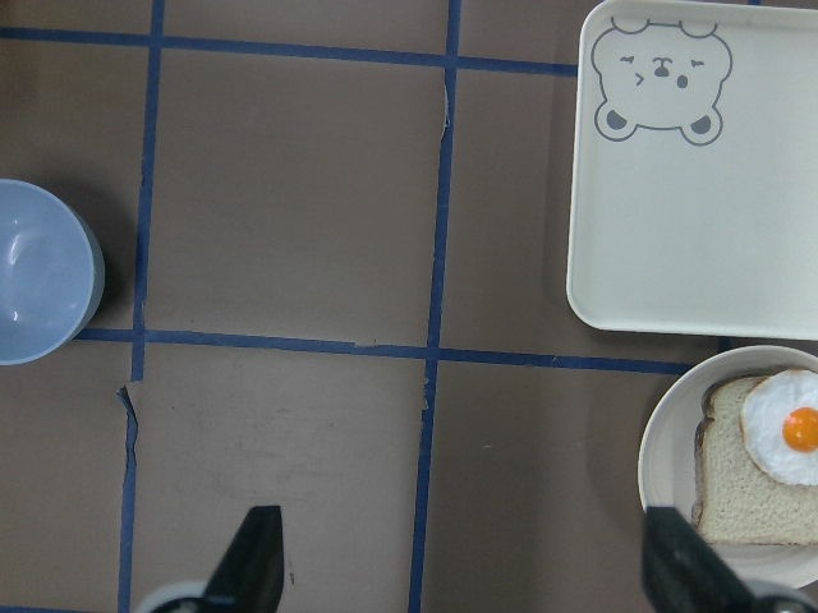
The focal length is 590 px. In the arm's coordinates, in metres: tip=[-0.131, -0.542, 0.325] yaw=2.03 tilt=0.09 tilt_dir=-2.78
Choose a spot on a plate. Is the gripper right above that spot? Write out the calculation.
Plate: pixel (666, 452)
Going straight down, the gripper lands at: (424, 372)
Offset right in the image ≈ 0.198 m
Offset up in the image ≈ -0.068 m
Image right, in the arm's axes = (cos(yaw), sin(yaw)) = (cos(2.03), sin(2.03)) = (-0.443, 0.896)
Image up, in the arm's axes = (-sin(yaw), cos(yaw)) = (-0.896, -0.443)
Move = offset right × image right + offset up × image up = 0.198 × (-0.443, 0.896) + (-0.068) × (-0.896, -0.443) = (-0.027, 0.208) m
Goal = tip + move = (-0.131, -0.542) + (-0.027, 0.208) = (-0.158, -0.334) m
Distance to move = √((-0.027)² + 0.208²) = 0.210 m
Lined up (within 0.02 m)? 0.210 ≥ 0.02, so no
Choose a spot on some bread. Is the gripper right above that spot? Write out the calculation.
Bread: pixel (743, 507)
Going straight down, the gripper lands at: (424, 372)
Offset right in the image ≈ 0.255 m
Offset up in the image ≈ -0.109 m
Image right, in the arm's axes = (cos(yaw), sin(yaw)) = (cos(2.03), sin(2.03)) = (-0.443, 0.896)
Image up, in the arm's axes = (-sin(yaw), cos(yaw)) = (-0.896, -0.443)
Move = offset right × image right + offset up × image up = 0.255 × (-0.443, 0.896) + (-0.109) × (-0.896, -0.443) = (-0.015, 0.277) m
Goal = tip + move = (-0.131, -0.542) + (-0.015, 0.277) = (-0.146, -0.265) m
Distance to move = √((-0.015)² + 0.277²) = 0.277 m
Lined up (within 0.02 m)? 0.277 ≥ 0.02, so no
